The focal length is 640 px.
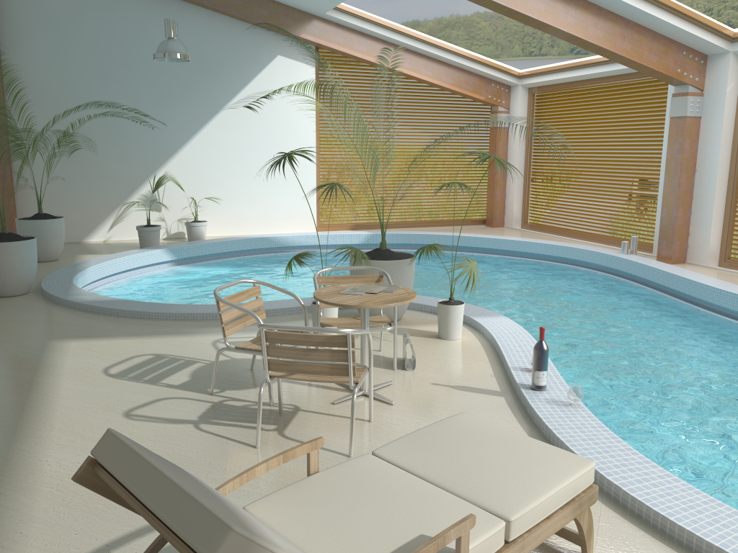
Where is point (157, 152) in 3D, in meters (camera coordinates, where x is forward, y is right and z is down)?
(11.71, -3.87, -2.28)

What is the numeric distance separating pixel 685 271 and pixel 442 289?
3283 mm

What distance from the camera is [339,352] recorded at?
353cm

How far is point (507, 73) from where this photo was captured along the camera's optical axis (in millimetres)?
13255

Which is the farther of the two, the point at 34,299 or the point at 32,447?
the point at 34,299

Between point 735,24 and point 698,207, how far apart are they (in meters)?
8.49

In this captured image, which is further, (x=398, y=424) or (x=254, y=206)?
(x=254, y=206)

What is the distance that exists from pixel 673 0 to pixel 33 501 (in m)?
9.04

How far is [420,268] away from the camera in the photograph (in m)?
10.7

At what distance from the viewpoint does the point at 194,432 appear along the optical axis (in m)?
3.83

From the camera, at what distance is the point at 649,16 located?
8.39 metres

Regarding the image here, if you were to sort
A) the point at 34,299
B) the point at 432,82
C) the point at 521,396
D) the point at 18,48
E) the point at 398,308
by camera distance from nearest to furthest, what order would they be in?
1. the point at 521,396
2. the point at 398,308
3. the point at 34,299
4. the point at 18,48
5. the point at 432,82

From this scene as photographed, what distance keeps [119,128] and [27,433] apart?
28.6ft

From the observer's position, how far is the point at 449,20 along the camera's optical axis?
61.7ft

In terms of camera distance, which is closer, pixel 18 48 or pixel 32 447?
pixel 32 447

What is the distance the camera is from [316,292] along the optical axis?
4.33 meters

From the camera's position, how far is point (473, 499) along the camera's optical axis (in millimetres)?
2314

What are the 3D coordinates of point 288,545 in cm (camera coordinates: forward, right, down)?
(165, -21, 69)

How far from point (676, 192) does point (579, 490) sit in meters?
8.26

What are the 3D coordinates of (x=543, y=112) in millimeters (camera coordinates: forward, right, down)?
(13577, 3713, -3483)

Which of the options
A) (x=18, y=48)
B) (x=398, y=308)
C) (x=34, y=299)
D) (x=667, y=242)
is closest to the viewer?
(x=398, y=308)

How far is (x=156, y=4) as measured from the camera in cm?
1125

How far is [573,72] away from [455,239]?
3.79 meters
